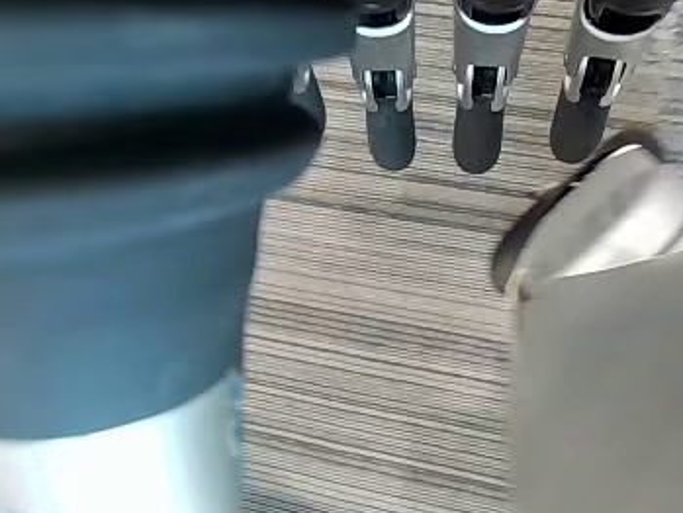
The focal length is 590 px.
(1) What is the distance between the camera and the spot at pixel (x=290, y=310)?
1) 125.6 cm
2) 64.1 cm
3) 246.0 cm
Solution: 2) 64.1 cm
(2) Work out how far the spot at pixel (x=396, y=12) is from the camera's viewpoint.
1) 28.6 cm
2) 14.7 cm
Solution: 2) 14.7 cm
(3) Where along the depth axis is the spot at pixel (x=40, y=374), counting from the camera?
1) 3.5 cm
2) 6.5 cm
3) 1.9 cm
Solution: 2) 6.5 cm
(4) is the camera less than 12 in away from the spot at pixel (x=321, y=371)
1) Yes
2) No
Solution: 2) No
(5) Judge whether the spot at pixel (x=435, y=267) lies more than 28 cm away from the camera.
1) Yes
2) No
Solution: 1) Yes
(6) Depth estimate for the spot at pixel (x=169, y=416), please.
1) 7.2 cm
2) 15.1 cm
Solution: 1) 7.2 cm
